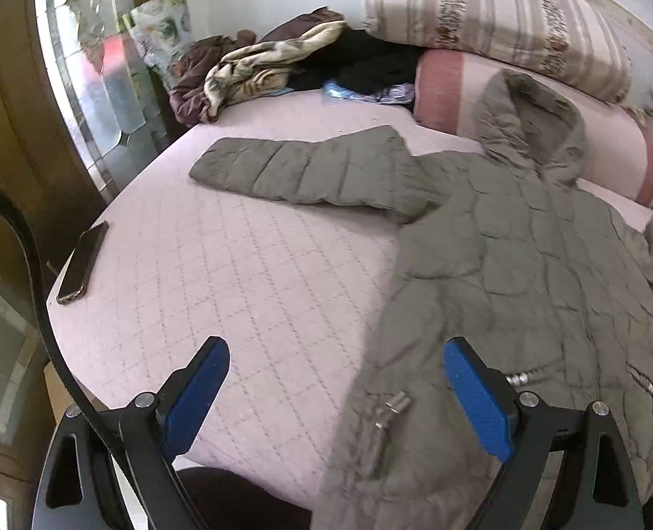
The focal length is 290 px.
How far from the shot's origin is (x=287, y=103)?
2.025 ft

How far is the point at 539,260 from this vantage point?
30.2cm

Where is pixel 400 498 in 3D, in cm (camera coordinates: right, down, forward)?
(5.1, 16.8, 14.9)

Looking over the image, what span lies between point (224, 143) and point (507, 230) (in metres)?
0.484

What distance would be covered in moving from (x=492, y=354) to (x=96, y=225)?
0.592 metres

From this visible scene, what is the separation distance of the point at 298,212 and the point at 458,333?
0.255 metres

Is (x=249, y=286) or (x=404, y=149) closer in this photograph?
(x=249, y=286)

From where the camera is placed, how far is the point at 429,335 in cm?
23.2

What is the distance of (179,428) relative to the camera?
66mm

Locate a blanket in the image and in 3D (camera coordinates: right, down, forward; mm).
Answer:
[255,71], at (-192, -510, 616)

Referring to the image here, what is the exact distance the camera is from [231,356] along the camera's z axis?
256mm

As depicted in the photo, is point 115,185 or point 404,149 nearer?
point 404,149

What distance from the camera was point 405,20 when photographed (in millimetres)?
490

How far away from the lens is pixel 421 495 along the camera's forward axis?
14.7 cm

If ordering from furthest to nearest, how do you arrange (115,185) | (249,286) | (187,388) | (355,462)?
(115,185), (249,286), (355,462), (187,388)

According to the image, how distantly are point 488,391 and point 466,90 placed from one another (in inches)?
27.55

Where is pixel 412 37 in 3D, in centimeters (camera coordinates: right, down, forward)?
(21.6, -58.7, 53.7)

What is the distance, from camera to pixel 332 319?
0.282 metres

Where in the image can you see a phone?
[83,262]
